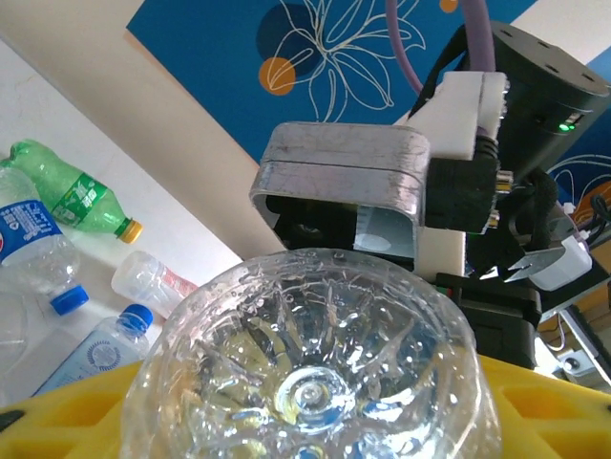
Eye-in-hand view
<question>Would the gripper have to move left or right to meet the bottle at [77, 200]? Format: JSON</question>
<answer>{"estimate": "left"}</answer>
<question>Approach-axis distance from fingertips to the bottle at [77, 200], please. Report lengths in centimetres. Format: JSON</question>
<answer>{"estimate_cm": 33.3}</answer>
